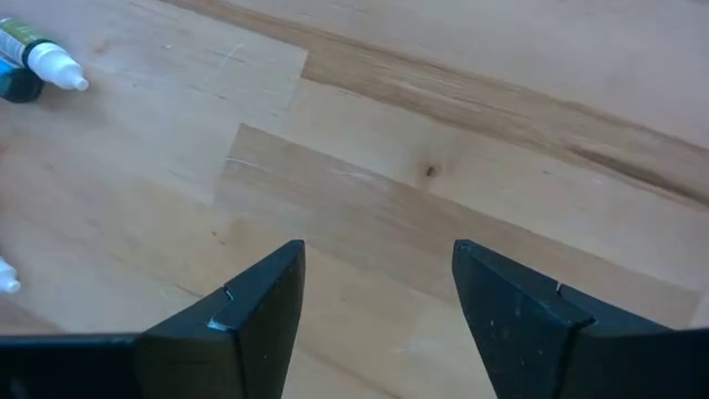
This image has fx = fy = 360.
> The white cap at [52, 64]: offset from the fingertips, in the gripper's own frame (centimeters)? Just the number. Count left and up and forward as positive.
15.7, 5.6, 8.9
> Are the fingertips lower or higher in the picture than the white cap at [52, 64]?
Lower
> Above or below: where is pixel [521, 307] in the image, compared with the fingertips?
Below
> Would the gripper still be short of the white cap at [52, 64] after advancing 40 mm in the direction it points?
Yes
